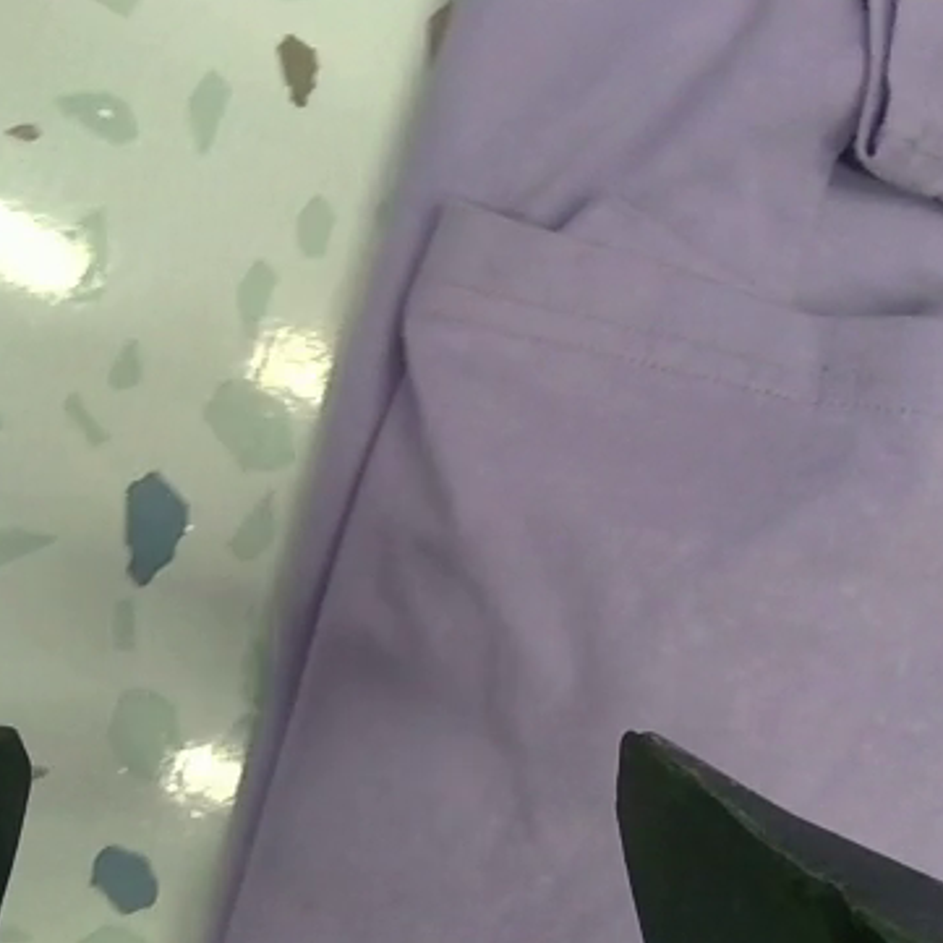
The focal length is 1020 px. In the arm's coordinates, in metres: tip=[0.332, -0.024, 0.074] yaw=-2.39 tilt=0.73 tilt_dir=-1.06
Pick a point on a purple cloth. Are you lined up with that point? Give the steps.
Purple cloth: at (737, 445)
Where the gripper would land if lowered vertically: (269, 667)
Gap right in the picture ≈ 0.097 m
Gap up in the picture ≈ 0.045 m
Picture right, in the arm's axes = (cos(yaw), sin(yaw)) = (cos(-2.39), sin(-2.39)) = (-0.731, -0.683)
Picture up, in the arm's axes = (-sin(yaw), cos(yaw)) = (0.683, -0.731)
Move = gap right × picture right + gap up × picture up = 0.097 × (-0.731, -0.683) + 0.045 × (0.683, -0.731) = (-0.040, -0.099) m
Goal = tip + move = (0.332, -0.024) + (-0.040, -0.099) = (0.292, -0.123) m
Distance to move = √((-0.040)² + (-0.099)²) = 0.107 m
Lined up (within 0.02 m)? 0.107 ≥ 0.02, so no
